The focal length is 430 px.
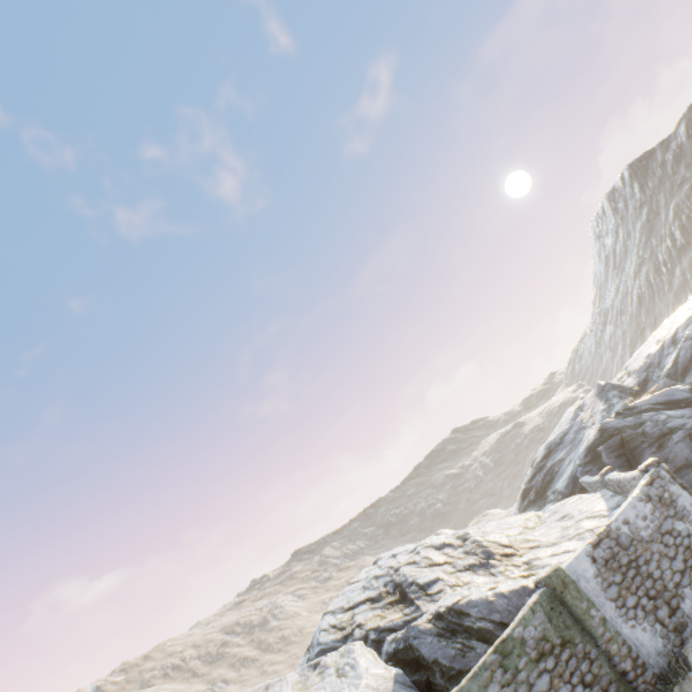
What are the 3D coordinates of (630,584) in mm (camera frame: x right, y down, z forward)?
(7575, 6405, 10869)

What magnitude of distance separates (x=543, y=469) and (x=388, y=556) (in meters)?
15.3

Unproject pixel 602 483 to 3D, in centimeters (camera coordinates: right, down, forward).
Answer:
(1232, 673, 1998)

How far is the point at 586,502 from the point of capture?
20238mm

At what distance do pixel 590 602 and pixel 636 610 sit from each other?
4.53 feet

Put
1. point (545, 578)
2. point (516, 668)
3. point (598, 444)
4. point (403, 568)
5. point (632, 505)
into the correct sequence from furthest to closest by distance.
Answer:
1. point (598, 444)
2. point (403, 568)
3. point (632, 505)
4. point (545, 578)
5. point (516, 668)

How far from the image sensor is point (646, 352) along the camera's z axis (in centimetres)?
3445

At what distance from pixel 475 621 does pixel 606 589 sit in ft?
12.2

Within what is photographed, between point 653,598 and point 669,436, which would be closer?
point 653,598

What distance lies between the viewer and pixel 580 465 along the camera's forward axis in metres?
25.0

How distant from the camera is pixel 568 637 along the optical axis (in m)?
9.80

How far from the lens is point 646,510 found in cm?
1239

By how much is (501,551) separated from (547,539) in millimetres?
2059

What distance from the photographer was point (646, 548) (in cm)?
1160

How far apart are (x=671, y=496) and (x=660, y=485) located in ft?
1.31

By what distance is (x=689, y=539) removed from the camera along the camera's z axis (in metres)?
12.0

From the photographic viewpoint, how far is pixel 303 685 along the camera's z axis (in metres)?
12.5

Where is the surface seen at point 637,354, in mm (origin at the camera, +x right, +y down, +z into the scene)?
(24980, 962, 36333)

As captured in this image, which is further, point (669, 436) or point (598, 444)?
point (598, 444)

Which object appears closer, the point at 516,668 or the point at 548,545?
the point at 516,668

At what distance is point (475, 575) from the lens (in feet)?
56.4

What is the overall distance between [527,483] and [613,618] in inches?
963

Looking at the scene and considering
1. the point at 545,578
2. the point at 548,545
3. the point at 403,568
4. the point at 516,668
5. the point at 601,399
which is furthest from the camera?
the point at 601,399
